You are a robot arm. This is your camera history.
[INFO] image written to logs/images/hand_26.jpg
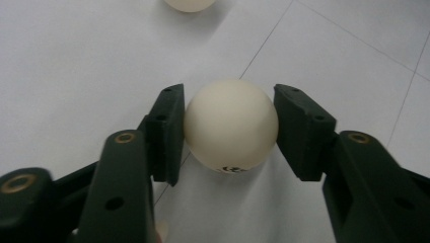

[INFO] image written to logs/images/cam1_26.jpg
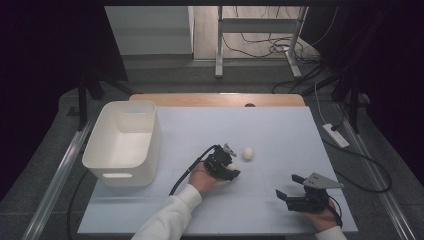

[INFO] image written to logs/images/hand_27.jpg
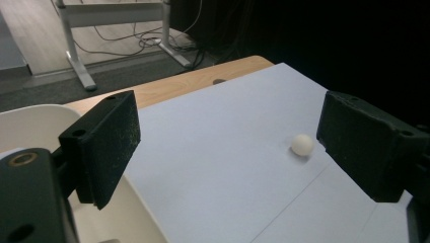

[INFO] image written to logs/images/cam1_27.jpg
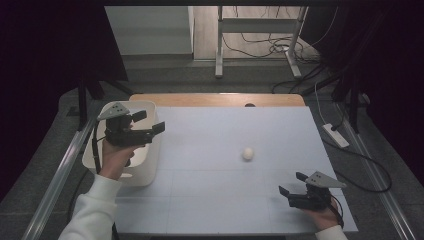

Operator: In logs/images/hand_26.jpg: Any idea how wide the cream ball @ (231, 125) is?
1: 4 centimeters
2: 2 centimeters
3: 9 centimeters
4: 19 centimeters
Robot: 1
